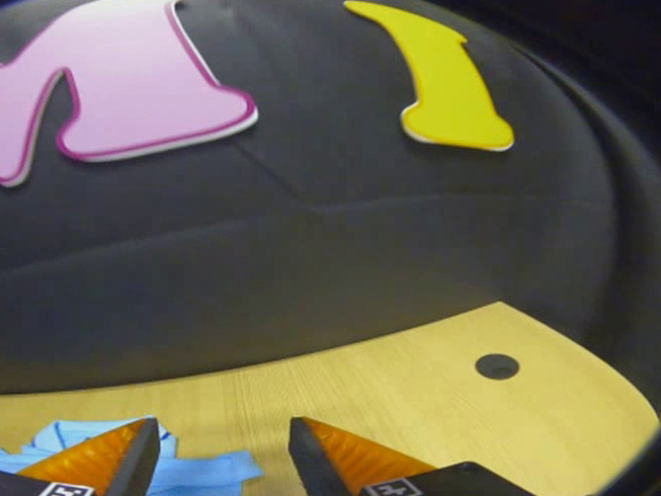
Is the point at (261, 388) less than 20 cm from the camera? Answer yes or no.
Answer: no
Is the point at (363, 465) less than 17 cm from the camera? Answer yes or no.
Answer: yes
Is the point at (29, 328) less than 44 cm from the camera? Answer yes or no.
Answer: yes
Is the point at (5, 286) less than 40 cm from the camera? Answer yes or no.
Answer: yes
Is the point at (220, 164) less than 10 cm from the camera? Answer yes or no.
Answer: no
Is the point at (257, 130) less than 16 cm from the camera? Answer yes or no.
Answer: no
